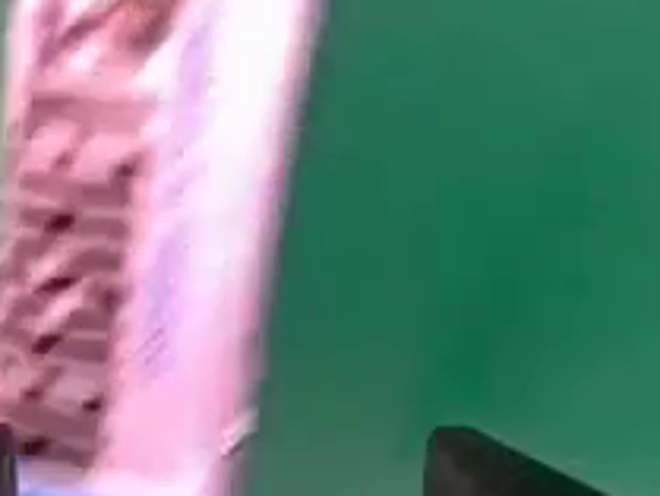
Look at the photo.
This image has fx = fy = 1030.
Operator: Tell me the distance between pixel 191,462 and pixel 352,225. [m] Roughly is fine.
Robot: 0.03 metres.
Operator: Give an estimate of the distance between pixel 642,465 and pixel 134,437.
[1] 0.04 metres
[2] 0.05 metres
[3] 0.08 metres
Robot: 2
Operator: Along the viewing direction, how far away is pixel 393,469?
[1] 0.12 metres
[2] 0.24 metres
Robot: 1
Operator: Where along the depth axis is pixel 333,80, counting from the camera?
[1] 0.17 metres
[2] 0.07 metres
[3] 0.11 metres
[4] 0.04 metres
Robot: 3
Operator: what is distance of pixel 352,225 to the camera
[1] 0.11 metres
[2] 0.06 metres
Robot: 1
Operator: distance from camera to pixel 165,191?
[1] 0.05 metres
[2] 0.10 metres
[3] 0.44 metres
[4] 0.21 metres
Robot: 2
Operator: How far is it from pixel 333,80 over to pixel 165,191?
[1] 0.02 metres
[2] 0.01 metres
Robot: 1
